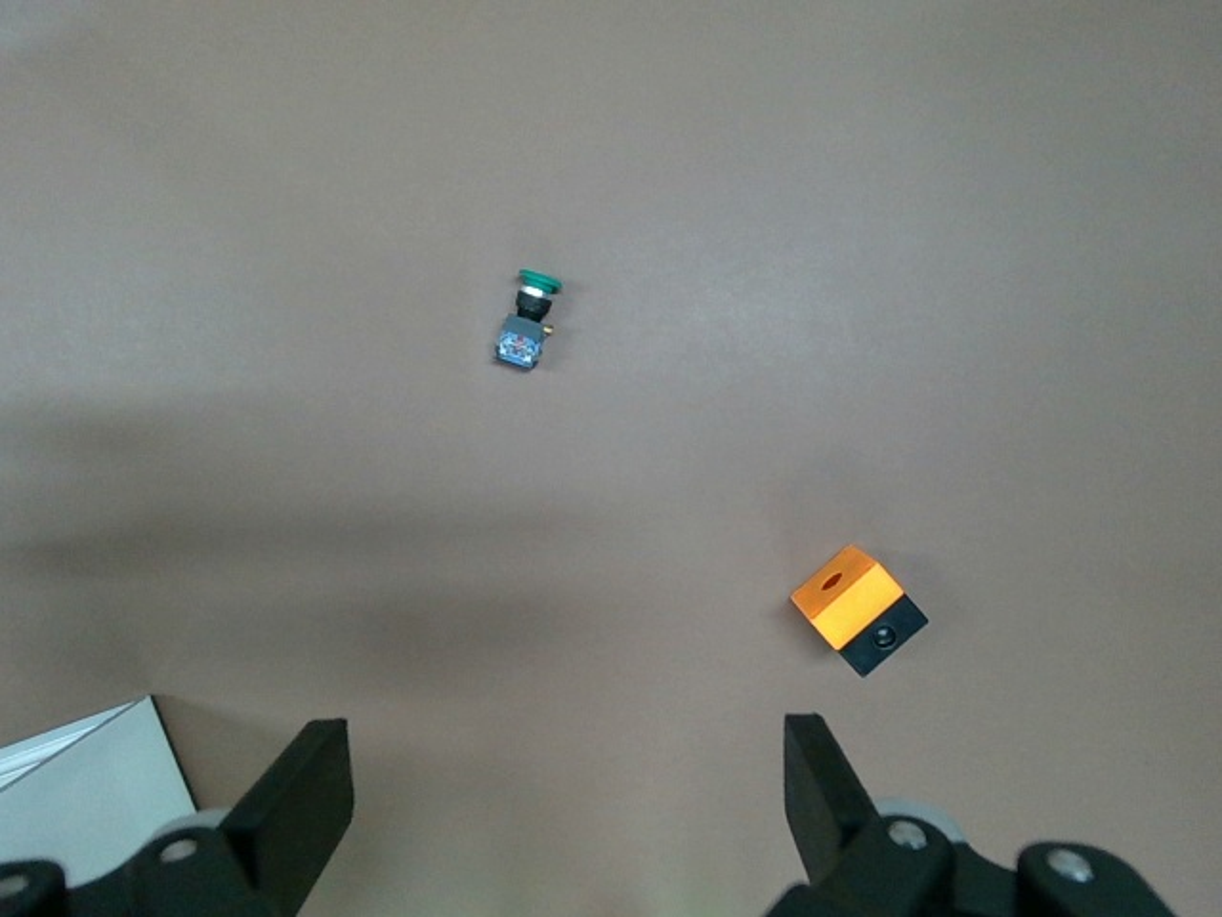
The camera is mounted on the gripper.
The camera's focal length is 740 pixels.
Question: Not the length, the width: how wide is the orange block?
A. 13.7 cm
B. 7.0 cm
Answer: B. 7.0 cm

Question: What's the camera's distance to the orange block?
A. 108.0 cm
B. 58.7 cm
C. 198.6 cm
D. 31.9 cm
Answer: B. 58.7 cm

